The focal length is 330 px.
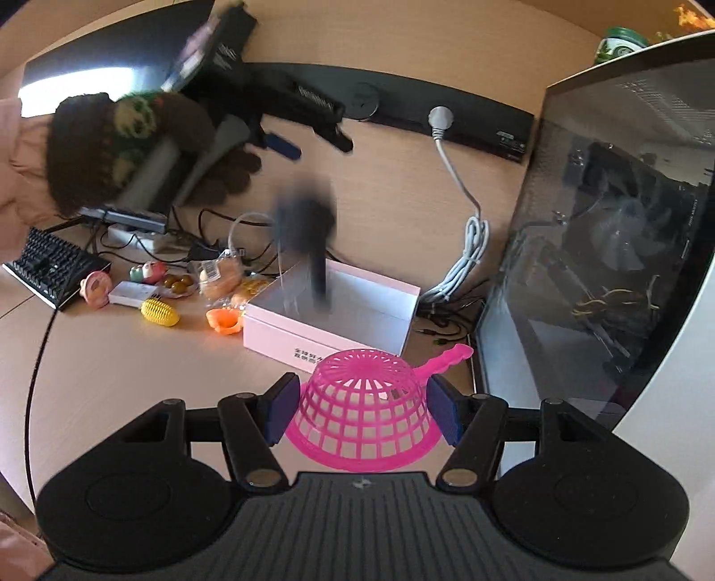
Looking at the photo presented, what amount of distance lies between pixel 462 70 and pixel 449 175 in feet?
0.59

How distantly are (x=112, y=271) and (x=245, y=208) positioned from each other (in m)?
0.29

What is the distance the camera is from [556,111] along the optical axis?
1.023 ft

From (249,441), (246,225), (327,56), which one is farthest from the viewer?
(246,225)

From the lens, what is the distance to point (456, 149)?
1.576 feet

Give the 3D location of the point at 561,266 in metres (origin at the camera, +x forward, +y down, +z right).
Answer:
(0.282, -0.033, 0.195)

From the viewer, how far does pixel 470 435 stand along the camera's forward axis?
7.1 centimetres

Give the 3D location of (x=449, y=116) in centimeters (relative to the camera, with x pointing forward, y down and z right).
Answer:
(40.8, -25.8, 12.4)

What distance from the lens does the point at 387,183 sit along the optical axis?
52.8cm

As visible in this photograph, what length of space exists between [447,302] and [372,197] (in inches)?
8.76

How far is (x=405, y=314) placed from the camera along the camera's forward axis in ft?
1.81

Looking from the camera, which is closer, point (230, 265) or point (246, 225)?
point (230, 265)

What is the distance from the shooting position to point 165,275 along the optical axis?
50.5 centimetres

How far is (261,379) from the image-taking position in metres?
0.38

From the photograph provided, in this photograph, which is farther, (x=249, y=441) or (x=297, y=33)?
(x=297, y=33)

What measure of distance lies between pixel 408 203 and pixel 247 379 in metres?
0.37

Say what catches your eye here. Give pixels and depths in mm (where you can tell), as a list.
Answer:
- blurred black plush toy (309, 228)
- inverted pink strainer (362, 415)
- pink box (333, 308): 546 mm

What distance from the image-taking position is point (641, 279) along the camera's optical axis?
158 mm
